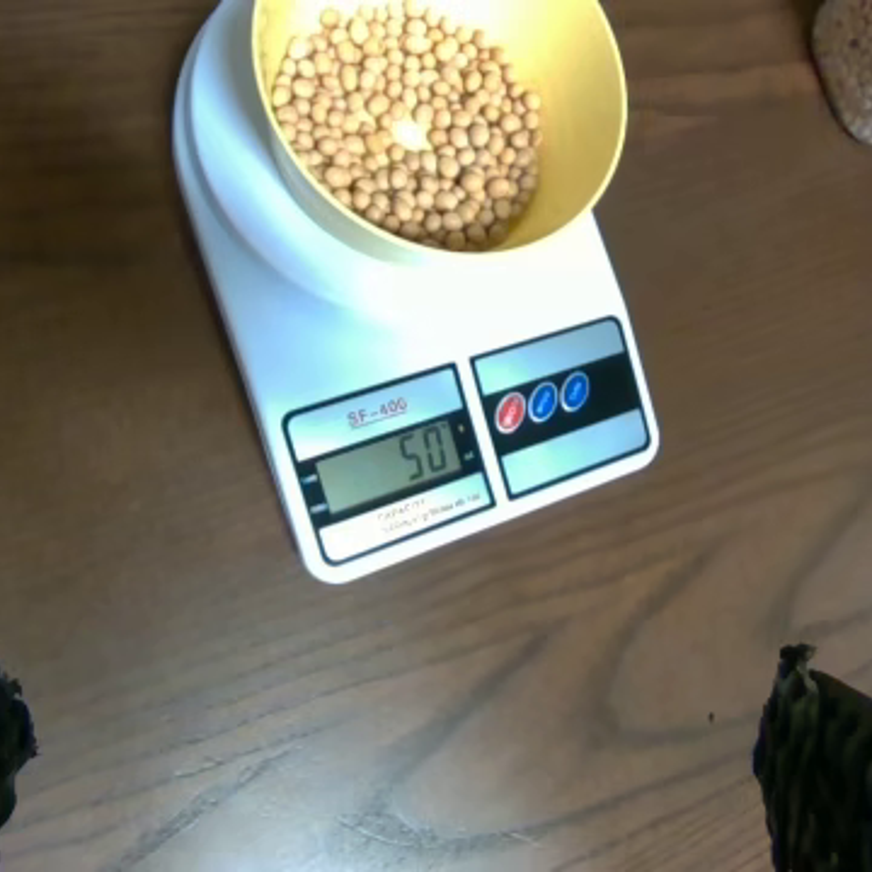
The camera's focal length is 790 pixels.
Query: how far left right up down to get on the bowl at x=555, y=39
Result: Right by 54 mm, then up by 76 mm
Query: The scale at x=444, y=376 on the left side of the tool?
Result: No
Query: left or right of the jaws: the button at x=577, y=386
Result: Right
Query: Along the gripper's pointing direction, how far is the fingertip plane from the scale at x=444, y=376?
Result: 195 mm
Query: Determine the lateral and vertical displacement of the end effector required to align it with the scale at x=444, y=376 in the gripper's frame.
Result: Right by 16 mm, then down by 34 mm
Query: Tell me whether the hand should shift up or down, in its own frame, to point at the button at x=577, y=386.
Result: Down
